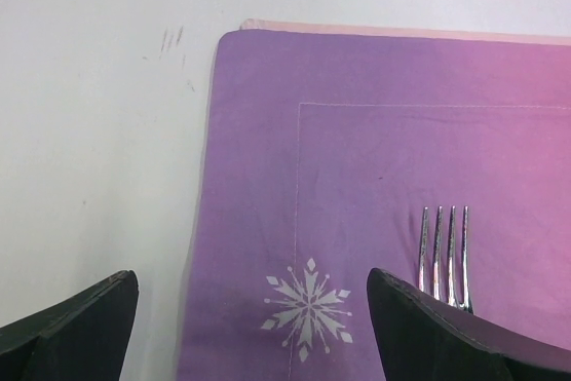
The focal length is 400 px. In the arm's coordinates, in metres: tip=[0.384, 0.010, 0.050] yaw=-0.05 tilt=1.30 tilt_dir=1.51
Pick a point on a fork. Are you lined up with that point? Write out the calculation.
Fork: pixel (438, 279)
Going straight down, the gripper lands at: (250, 300)
Offset right in the image ≈ 0.084 m
Offset up in the image ≈ 0.009 m
Image right, in the arm's axes = (cos(yaw), sin(yaw)) = (cos(-0.05), sin(-0.05)) = (0.999, -0.050)
Image up, in the arm's axes = (-sin(yaw), cos(yaw)) = (0.050, 0.999)
Move = offset right * image right + offset up * image up = 0.084 * (0.999, -0.050) + 0.009 * (0.050, 0.999) = (0.084, 0.005) m
Target = tip + move = (0.384, 0.010) + (0.084, 0.005) = (0.468, 0.015) m
Distance to move = sqrt(0.084^2 + 0.005^2) = 0.084 m
Lined up (within 0.02 m)? 0.084 >= 0.02, so no
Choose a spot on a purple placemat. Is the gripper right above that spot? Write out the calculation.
Purple placemat: pixel (339, 134)
Going straight down, the gripper lands at: (250, 300)
Offset right in the image ≈ 0.047 m
Offset up in the image ≈ 0.088 m
Image right, in the arm's axes = (cos(yaw), sin(yaw)) = (cos(-0.05), sin(-0.05)) = (0.999, -0.050)
Image up, in the arm's axes = (-sin(yaw), cos(yaw)) = (0.050, 0.999)
Move = offset right * image right + offset up * image up = 0.047 * (0.999, -0.050) + 0.088 * (0.050, 0.999) = (0.051, 0.086) m
Target = tip + move = (0.384, 0.010) + (0.051, 0.086) = (0.435, 0.096) m
Distance to move = sqrt(0.051^2 + 0.086^2) = 0.100 m
Lined up (within 0.02 m)? 0.100 >= 0.02, so no
